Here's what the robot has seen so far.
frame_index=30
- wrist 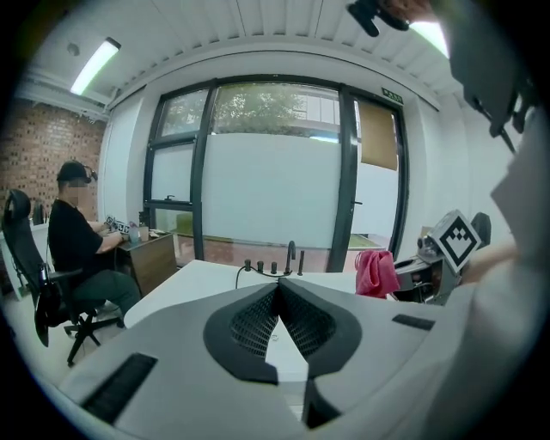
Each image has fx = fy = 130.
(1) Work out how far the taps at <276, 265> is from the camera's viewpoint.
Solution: 34.4 inches
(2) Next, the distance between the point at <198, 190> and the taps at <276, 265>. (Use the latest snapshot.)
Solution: 39.5 inches
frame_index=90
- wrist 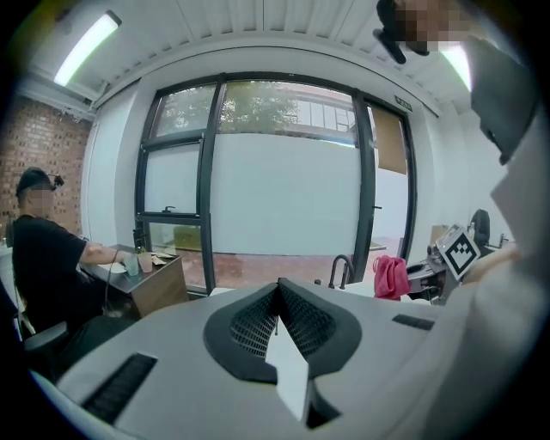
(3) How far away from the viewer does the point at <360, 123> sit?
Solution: 38.0 inches
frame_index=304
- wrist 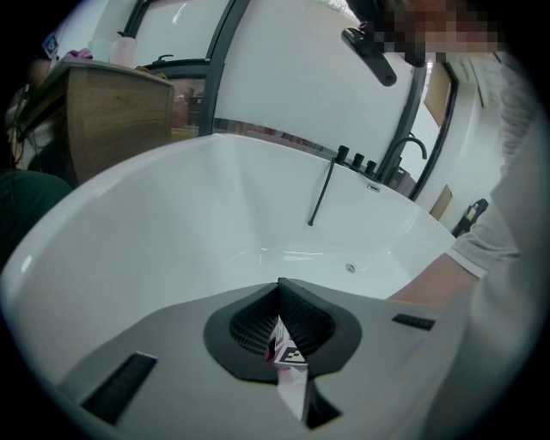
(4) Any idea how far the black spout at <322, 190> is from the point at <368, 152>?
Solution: 30.1 inches
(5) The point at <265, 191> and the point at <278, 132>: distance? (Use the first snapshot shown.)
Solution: 22.6 inches
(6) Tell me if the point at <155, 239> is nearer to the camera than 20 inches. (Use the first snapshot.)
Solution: nope
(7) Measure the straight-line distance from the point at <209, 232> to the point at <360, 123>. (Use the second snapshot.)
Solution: 68.8 inches
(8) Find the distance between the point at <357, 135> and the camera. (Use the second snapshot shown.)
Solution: 39.7 inches
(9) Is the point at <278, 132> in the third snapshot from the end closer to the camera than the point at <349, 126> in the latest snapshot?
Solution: nope
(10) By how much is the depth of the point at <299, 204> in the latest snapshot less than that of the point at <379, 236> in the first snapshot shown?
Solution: 27.2 inches
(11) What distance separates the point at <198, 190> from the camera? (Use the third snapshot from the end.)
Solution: 44.7 inches
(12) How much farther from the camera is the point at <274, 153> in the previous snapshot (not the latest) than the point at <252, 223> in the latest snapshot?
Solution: 20.3 inches
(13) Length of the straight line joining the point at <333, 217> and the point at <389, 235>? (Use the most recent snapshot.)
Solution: 20.7 inches
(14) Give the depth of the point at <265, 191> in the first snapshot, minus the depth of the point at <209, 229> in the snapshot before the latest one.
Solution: 6.3 inches
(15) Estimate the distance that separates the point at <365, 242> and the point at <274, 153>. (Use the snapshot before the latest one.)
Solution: 45.8 inches
